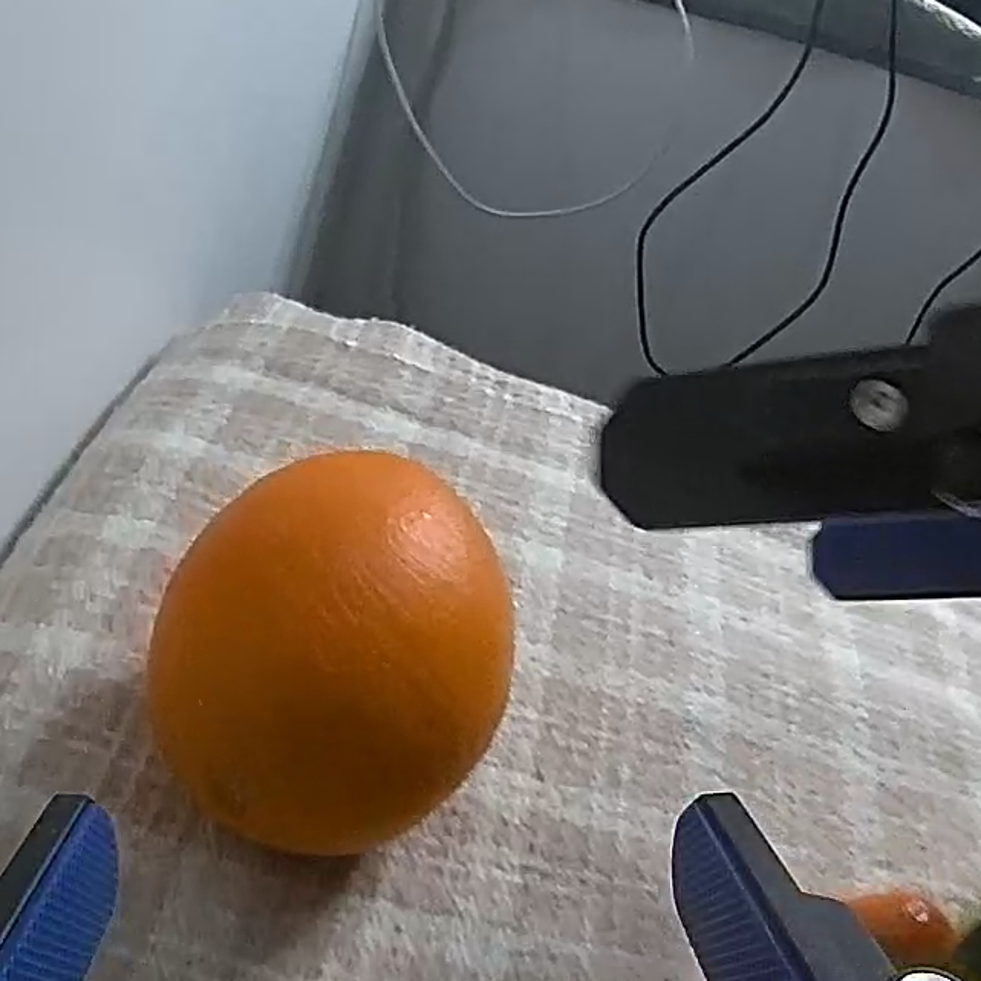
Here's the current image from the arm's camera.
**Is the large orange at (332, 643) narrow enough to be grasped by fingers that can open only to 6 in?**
Yes

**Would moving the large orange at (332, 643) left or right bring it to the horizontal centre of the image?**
Right

